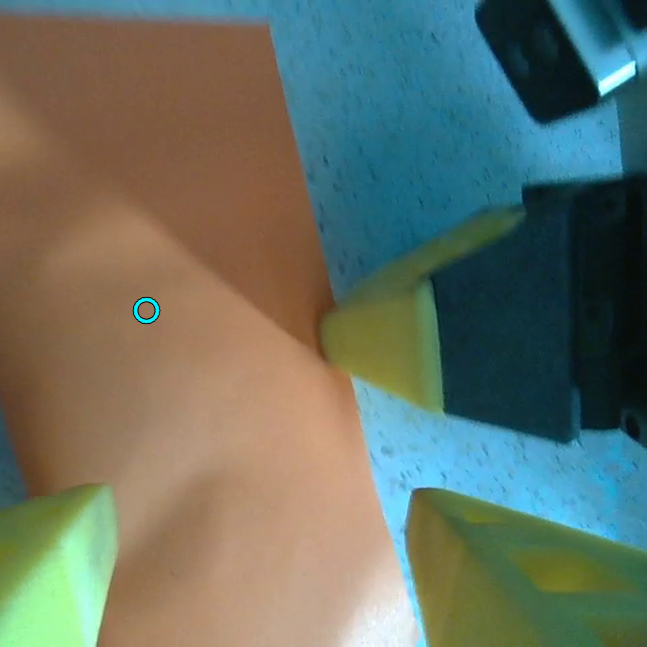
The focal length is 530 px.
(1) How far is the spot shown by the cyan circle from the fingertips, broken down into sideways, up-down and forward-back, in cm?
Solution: 3.0 centimetres to the left, then 1.4 centimetres up, then 5.5 centimetres forward
